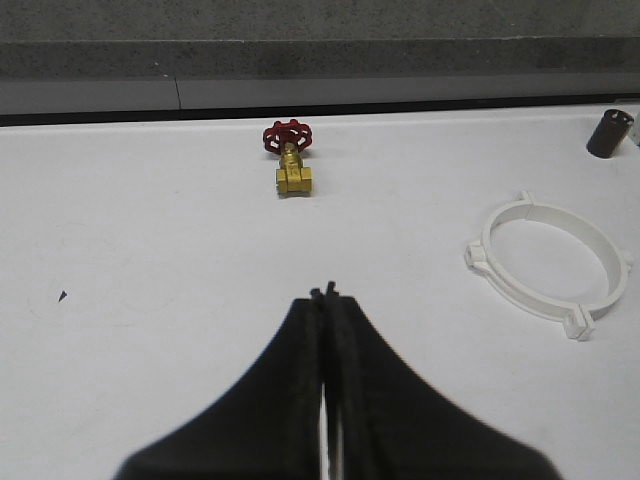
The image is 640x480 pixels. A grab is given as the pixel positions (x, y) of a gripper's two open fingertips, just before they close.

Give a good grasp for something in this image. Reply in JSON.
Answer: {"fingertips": [[268, 163], [310, 162]]}

